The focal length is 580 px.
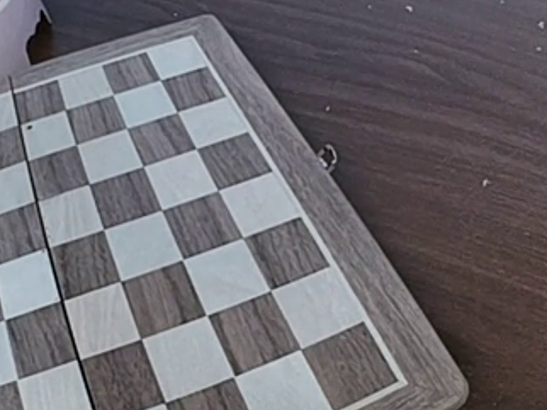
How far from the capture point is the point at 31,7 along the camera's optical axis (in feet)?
1.228

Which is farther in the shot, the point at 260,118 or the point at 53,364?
the point at 260,118

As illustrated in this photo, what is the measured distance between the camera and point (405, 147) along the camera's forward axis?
33.9 centimetres

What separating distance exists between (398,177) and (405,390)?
0.443 ft

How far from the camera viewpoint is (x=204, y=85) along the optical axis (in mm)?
332

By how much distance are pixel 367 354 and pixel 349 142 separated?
14.5 centimetres

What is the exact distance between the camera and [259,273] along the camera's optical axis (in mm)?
258

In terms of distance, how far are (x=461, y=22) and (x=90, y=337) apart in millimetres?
349

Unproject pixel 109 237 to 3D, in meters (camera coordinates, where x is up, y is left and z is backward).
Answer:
(-0.016, 0.078, -0.267)

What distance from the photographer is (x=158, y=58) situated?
0.346 metres

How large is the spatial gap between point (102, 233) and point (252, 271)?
74 mm

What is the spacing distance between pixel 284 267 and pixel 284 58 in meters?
0.178

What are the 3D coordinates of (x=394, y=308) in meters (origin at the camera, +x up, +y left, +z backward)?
(-0.046, -0.054, -0.249)

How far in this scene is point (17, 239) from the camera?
263 mm

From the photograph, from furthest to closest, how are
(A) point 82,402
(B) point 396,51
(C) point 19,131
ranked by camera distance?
1. (B) point 396,51
2. (C) point 19,131
3. (A) point 82,402

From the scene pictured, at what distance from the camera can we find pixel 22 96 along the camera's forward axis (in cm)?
32.4

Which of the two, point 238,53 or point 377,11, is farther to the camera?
point 377,11

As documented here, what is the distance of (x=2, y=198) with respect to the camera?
278 millimetres

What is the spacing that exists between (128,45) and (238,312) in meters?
0.201

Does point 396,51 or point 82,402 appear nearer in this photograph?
point 82,402

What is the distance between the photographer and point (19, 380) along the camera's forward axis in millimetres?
221

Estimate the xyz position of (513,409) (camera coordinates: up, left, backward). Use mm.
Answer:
(-95, -113, -244)

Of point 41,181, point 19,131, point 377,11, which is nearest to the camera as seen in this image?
point 41,181
